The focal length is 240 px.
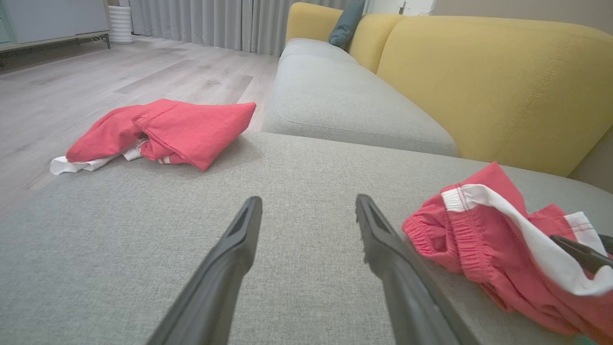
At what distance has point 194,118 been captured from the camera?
30.7cm

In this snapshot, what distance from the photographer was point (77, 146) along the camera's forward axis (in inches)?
10.87

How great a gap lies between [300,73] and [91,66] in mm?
1902

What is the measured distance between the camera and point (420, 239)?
0.217 meters

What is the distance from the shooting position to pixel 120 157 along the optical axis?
31.3 centimetres

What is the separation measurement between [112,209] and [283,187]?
177mm

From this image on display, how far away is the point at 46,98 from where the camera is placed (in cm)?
123.4

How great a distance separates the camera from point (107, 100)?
133.1 cm

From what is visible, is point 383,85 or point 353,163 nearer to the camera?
point 353,163

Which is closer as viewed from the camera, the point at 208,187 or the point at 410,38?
the point at 208,187

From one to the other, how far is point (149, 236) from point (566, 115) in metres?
0.870

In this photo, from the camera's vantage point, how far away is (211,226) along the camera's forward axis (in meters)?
0.227

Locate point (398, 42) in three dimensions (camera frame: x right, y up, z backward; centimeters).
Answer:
(50.0, 70.6, -129.7)

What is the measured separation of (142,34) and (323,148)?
415.0cm

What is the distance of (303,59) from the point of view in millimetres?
1295

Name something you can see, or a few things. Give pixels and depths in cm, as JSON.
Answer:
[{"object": "garment", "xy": [482, 239], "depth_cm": 18.8}, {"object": "yellow backrest", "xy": [492, 89], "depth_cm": 64.4}]

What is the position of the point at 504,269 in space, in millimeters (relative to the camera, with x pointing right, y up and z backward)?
(158, -78, -180)

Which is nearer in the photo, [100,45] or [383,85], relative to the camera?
[383,85]
